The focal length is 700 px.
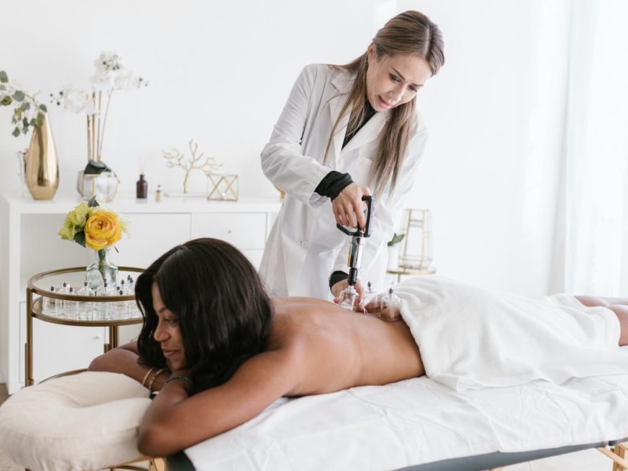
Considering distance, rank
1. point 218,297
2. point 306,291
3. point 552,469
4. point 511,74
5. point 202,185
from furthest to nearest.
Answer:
point 511,74 > point 202,185 > point 552,469 > point 306,291 > point 218,297

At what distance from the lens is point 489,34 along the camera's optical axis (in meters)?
3.92

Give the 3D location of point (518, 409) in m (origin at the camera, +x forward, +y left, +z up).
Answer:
(1.40, -0.41, -0.35)

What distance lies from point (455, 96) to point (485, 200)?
2.09ft

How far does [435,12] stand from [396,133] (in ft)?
6.87

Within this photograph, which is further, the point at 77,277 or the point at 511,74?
the point at 511,74

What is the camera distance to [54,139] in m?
3.07

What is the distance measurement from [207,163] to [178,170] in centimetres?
14

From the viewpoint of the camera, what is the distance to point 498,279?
4.18 m

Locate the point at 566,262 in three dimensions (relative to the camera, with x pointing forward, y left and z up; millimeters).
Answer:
(4057, -1490, -159)

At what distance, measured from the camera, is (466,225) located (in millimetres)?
4060

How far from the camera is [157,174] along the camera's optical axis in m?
3.30

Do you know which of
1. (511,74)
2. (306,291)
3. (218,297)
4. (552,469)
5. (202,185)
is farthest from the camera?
(511,74)

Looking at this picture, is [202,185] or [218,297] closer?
[218,297]

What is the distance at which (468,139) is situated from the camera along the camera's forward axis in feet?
13.0

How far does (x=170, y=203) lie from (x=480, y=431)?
203 cm

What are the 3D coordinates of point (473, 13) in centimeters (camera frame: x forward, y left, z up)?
(387, -89, 124)

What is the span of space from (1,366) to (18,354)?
38 centimetres

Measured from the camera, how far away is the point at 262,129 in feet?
11.3

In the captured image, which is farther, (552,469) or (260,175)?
(260,175)

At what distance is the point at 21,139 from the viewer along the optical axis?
9.88 feet

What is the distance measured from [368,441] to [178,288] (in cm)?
43

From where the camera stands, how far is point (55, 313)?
2.19m
